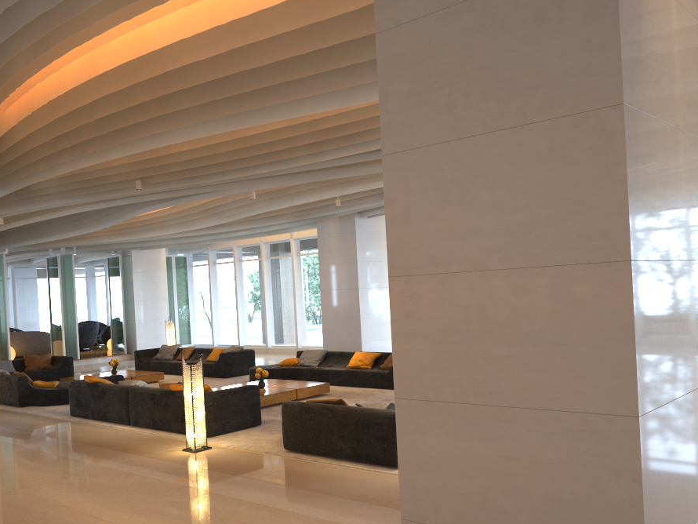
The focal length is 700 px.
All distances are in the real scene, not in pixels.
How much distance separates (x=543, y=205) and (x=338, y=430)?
16.0 feet

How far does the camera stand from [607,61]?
9.22 feet

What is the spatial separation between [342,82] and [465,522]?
408 centimetres

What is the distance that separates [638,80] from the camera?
2904mm

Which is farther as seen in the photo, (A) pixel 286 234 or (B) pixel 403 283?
(A) pixel 286 234

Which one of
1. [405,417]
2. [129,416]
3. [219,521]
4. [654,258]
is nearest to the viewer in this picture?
[654,258]

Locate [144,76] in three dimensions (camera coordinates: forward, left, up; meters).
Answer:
(6.48, 1.86, 1.68)

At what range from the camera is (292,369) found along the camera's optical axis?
1411 centimetres

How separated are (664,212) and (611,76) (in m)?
0.69

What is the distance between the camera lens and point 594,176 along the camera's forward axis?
2843 millimetres

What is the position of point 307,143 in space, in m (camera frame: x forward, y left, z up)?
(8.69, 0.51, 1.46)

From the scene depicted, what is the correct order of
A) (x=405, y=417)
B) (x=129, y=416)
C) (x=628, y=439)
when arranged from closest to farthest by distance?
1. (x=628, y=439)
2. (x=405, y=417)
3. (x=129, y=416)

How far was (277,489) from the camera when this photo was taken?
6445 millimetres

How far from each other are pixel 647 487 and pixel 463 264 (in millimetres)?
1238

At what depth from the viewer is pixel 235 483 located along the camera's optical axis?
6.73 m

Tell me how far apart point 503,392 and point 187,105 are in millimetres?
4820

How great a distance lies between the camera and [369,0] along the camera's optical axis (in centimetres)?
501

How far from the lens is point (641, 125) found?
2.90 meters

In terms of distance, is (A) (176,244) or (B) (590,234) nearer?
(B) (590,234)

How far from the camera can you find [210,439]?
8.86 m

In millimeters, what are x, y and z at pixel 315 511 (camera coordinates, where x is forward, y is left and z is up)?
(5693, 278, -2075)

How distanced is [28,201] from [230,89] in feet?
22.8

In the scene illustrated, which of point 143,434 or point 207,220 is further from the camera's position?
point 207,220
